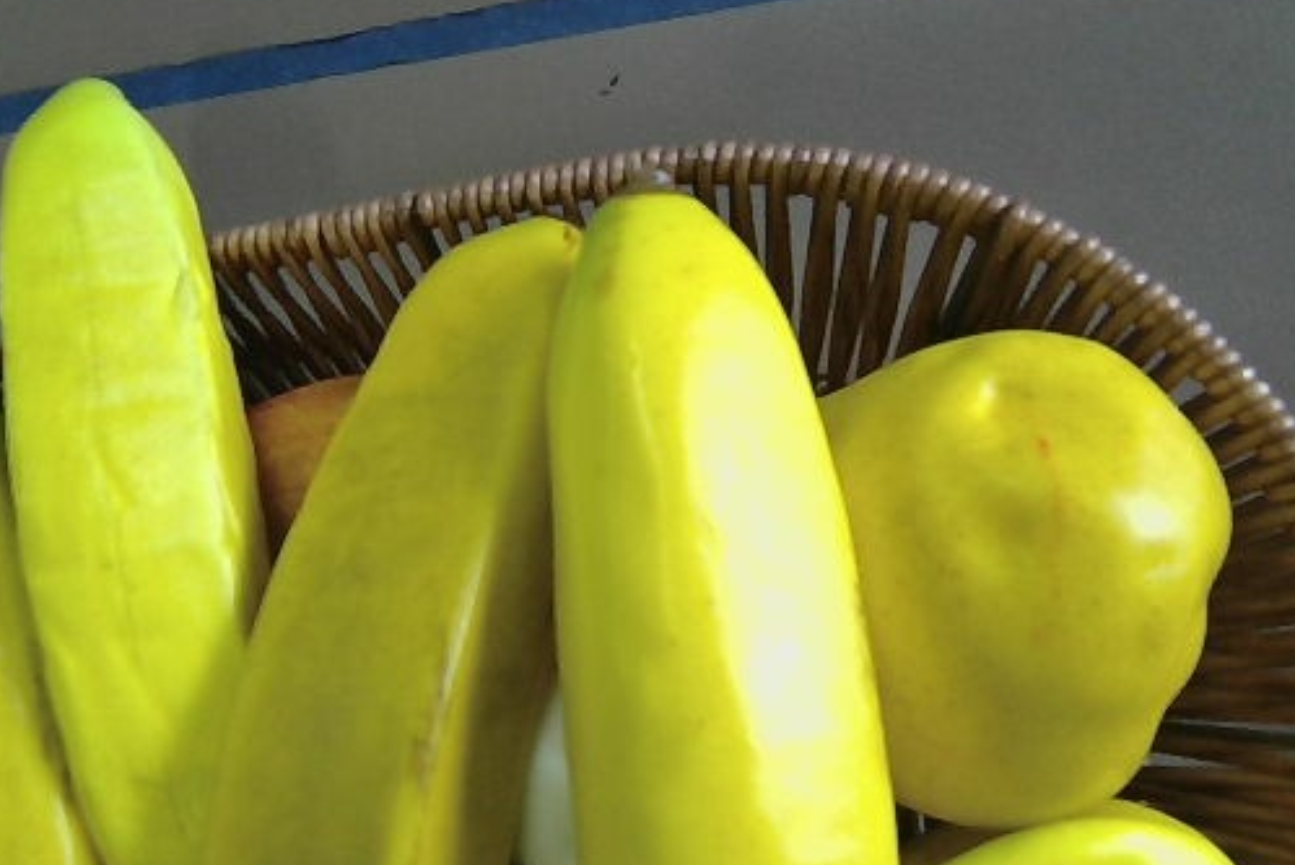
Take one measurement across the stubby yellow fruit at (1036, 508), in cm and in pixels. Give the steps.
Physical span ≈ 7.1 cm
Opposite edges: (1002, 330), (1092, 802)
Apparent span = √((1092 − 1002)² + (802 − 330)²) = 481 px
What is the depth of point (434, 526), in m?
0.172
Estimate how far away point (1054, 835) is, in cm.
17.8
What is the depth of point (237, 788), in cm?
17.0
